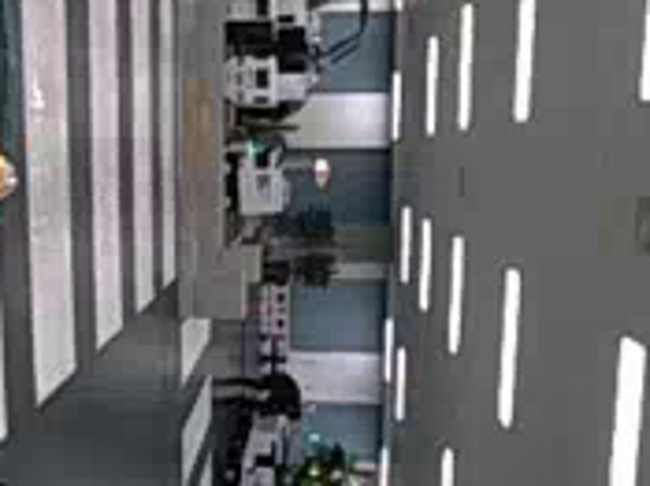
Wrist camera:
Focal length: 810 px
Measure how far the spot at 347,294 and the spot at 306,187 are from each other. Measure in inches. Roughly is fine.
78 inches
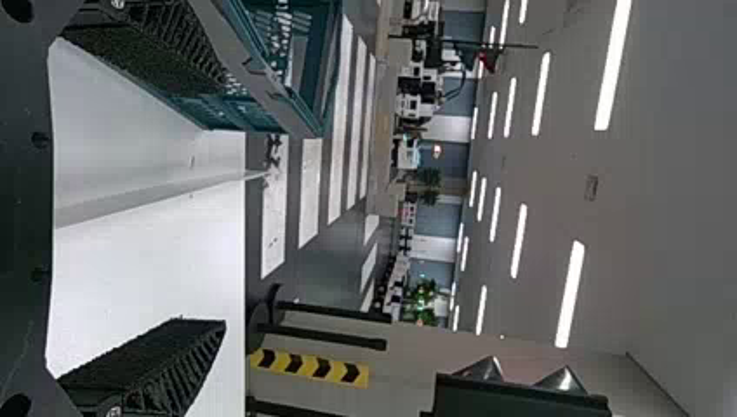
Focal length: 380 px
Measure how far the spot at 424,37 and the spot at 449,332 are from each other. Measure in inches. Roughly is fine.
263 inches
